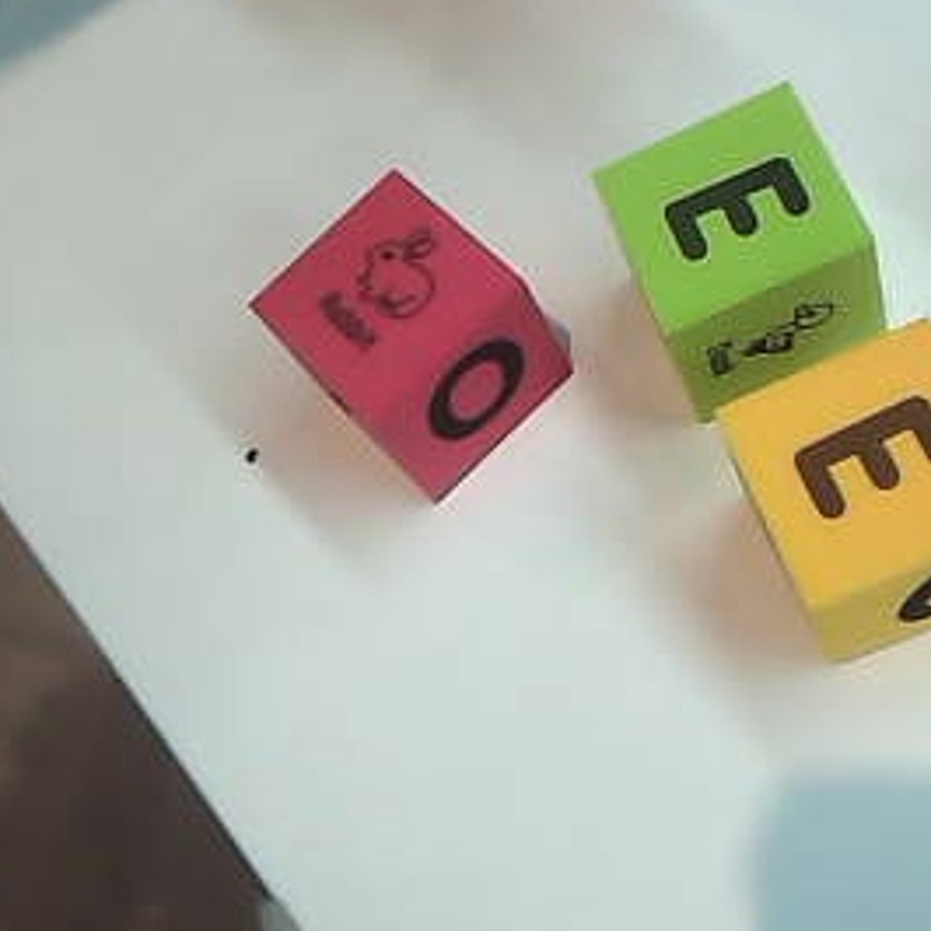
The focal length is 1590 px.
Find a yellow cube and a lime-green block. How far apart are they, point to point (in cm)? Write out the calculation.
Yellow cube: pixel (890, 491), depth ≈ 32.5 cm
Lime-green block: pixel (750, 246), depth ≈ 35.8 cm
Gap in the image plane ≈ 5.8 cm
Depth gap = 35.8 - 32.5 = 3.3 cm
Total distance = √(gap in the image plane² + depth gap²) = √(5.8² + 3.3²) = 6.7 cm
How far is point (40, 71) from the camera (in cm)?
51.8
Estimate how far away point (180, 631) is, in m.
0.417
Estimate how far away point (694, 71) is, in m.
0.443
